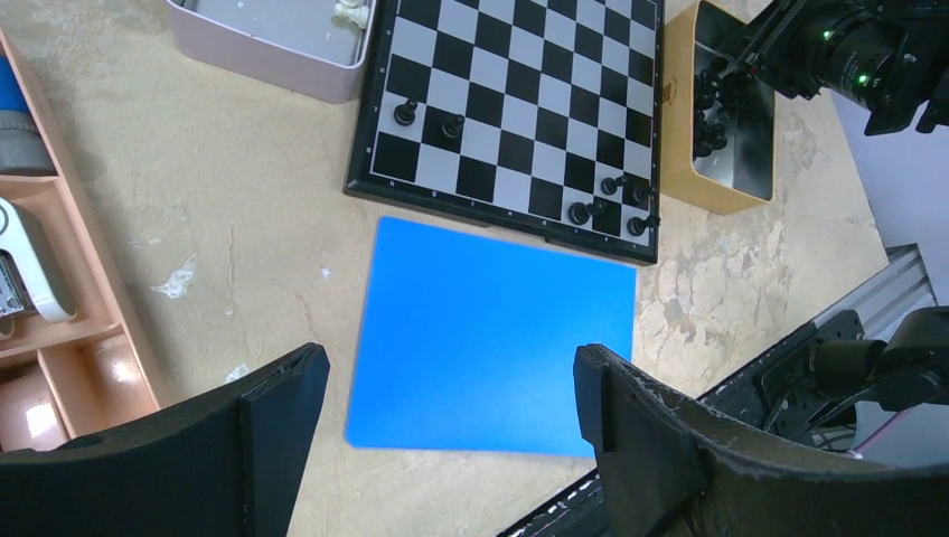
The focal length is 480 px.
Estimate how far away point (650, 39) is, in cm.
47.4
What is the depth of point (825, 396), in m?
0.50
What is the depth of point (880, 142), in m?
0.65
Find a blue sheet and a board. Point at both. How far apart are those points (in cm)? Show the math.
Blue sheet: at (486, 307), depth ≈ 36.9 cm
Board: at (532, 66), depth ≈ 40.5 cm
Difference across the image ≈ 20.4 cm
Depth difference = 40.5 − 36.9 = 3.6 cm
Distance = √(difference across the image² + depth difference²) = √(20.4² + 3.6²) = 20.7 cm
